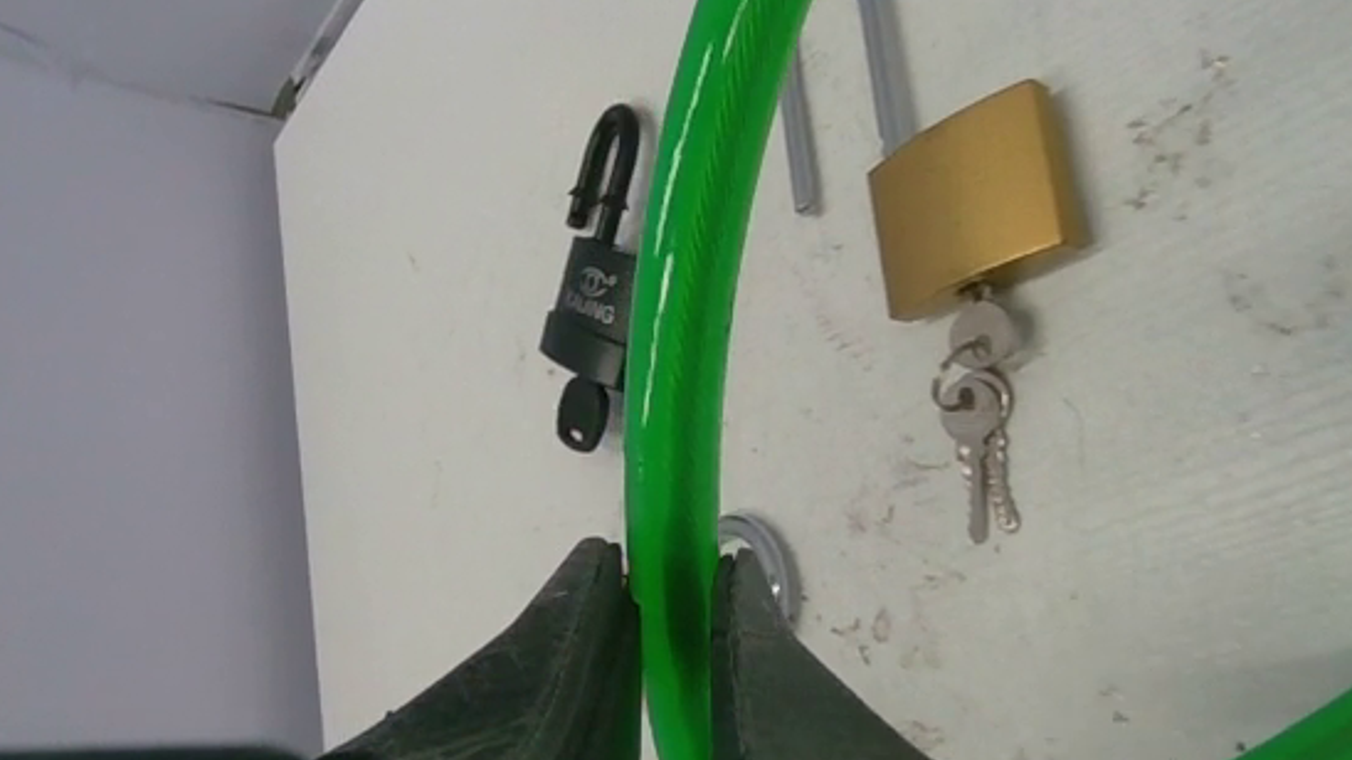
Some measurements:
The real width of the brass padlock @ (975,203) is roughly 5.4 centimetres.
Of the black padlock @ (590,314) and the small key @ (975,396), nearest the camera position is the small key.
